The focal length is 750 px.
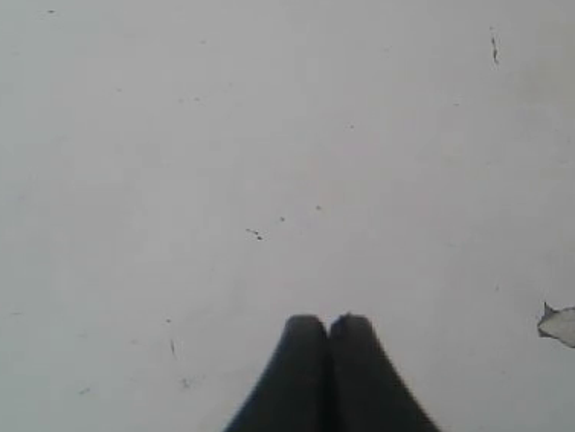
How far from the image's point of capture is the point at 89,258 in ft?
1.042

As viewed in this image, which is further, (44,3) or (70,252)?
(44,3)

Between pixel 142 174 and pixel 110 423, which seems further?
pixel 142 174

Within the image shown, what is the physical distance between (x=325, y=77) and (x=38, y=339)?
21.6cm

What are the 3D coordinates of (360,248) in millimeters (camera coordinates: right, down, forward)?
(33, 14, 338)

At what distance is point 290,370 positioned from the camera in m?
0.097

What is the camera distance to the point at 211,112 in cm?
39.1

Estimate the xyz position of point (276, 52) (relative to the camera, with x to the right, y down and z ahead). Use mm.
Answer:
(-6, -96, 435)

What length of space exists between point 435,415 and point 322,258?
83 millimetres

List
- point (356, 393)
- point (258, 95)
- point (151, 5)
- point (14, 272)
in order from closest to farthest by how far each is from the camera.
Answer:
point (356, 393), point (14, 272), point (258, 95), point (151, 5)

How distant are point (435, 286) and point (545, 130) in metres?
0.139

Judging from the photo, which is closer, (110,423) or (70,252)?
(110,423)

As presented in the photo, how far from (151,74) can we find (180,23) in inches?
2.06

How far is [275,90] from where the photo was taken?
0.410m

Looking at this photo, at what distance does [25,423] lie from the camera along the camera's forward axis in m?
0.266

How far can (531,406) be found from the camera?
0.291 metres

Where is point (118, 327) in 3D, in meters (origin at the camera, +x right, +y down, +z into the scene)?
(-0.065, 0.043, 0.296)

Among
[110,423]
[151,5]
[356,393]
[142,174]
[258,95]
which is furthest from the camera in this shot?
[151,5]

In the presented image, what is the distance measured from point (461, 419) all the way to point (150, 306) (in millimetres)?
127

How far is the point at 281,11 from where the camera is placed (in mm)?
464

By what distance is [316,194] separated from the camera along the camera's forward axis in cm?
35.8

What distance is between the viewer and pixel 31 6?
1.438 feet

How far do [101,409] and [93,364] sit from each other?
1.9 cm
